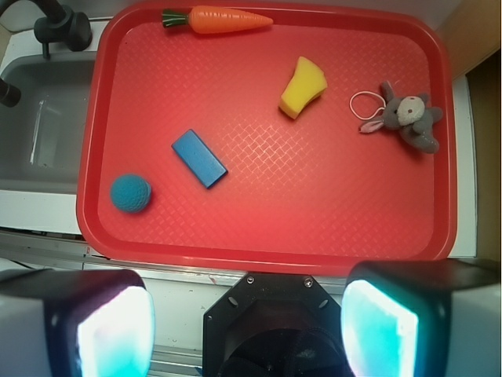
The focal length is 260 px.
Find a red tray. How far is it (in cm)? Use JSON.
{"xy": [314, 236], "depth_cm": 28.5}
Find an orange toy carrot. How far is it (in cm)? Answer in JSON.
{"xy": [219, 20], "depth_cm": 29.3}
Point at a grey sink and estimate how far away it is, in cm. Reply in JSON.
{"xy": [38, 133], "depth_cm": 31.5}
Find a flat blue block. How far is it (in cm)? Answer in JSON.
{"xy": [199, 158], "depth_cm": 28.0}
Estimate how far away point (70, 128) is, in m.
0.317
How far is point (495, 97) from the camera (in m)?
0.258
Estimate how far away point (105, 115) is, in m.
0.302
